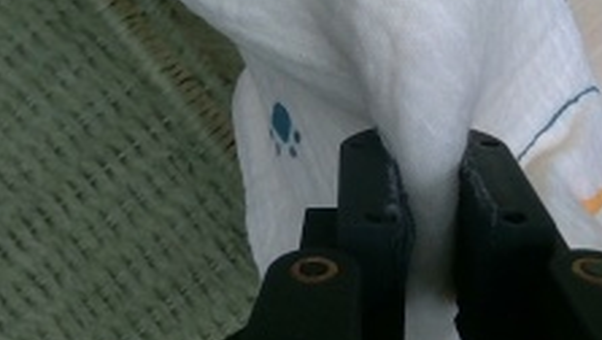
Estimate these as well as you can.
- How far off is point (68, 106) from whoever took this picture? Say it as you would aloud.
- thirty-one centimetres
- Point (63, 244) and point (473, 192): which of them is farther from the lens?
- point (63, 244)
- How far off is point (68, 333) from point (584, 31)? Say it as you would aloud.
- thirty centimetres
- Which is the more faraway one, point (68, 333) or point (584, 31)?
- point (68, 333)
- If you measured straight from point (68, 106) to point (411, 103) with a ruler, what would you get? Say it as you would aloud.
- twenty-five centimetres
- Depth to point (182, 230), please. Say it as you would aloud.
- thirty centimetres
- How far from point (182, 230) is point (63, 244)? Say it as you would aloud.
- six centimetres
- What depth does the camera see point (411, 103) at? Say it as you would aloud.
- nine centimetres
